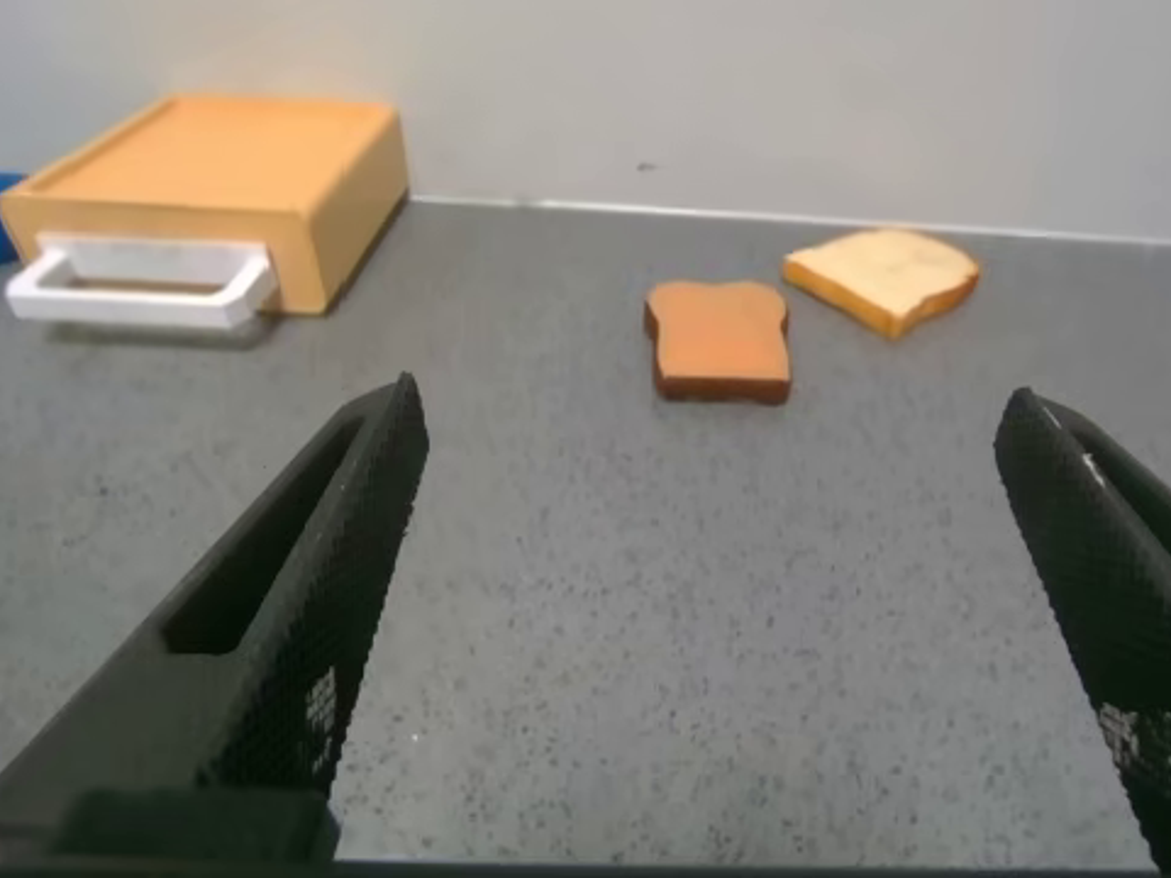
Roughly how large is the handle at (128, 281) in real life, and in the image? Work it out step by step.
Real span ≈ 15.3 cm
Edge pixels: (16, 277), (274, 287)
Span in the image = √((274 - 16)² + (287 - 277)²) = 258 px
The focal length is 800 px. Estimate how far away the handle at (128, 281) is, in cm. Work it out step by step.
Depth = focal length × real span / span in the image = 800 × 15.3 / 258 = 47.4 cm
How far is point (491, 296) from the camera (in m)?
0.58
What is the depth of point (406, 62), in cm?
63.5
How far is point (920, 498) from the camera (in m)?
0.43
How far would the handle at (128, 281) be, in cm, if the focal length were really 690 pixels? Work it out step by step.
Depth = focal length × real span / span in the image = 690 × 15.3 / 258 = 40.9 cm
